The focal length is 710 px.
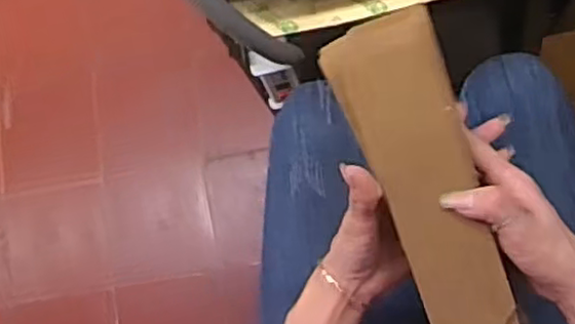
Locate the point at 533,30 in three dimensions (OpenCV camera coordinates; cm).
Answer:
(31.6, -17.0, 89.6)

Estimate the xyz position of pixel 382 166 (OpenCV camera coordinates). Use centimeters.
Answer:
(6.1, 0.3, 45.4)

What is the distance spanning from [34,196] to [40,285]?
0.532ft

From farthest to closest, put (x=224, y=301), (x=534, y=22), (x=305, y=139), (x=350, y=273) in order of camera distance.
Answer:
(x=224, y=301) → (x=534, y=22) → (x=305, y=139) → (x=350, y=273)

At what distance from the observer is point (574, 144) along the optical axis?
63.4 centimetres

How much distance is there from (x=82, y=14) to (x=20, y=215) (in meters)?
0.395

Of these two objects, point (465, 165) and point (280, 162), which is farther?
point (280, 162)

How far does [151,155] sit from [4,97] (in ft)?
1.033

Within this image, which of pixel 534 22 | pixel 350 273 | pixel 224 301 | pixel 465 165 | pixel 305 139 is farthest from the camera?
pixel 224 301

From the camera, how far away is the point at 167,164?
1.293m

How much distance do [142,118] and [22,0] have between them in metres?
0.353

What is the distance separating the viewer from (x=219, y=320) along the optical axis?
1256 millimetres

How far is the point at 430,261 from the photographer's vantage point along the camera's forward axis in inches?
17.69

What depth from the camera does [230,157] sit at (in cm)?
127.0

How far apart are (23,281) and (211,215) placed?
1.182 ft

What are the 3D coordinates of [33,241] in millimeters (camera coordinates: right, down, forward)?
(-459, 145, 1319)

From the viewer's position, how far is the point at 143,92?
132.7 cm

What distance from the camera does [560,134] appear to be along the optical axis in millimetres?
632

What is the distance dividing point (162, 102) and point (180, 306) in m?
0.370

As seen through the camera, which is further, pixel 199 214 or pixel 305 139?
pixel 199 214

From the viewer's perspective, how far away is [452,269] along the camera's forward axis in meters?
0.447

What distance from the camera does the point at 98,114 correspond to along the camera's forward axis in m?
1.340
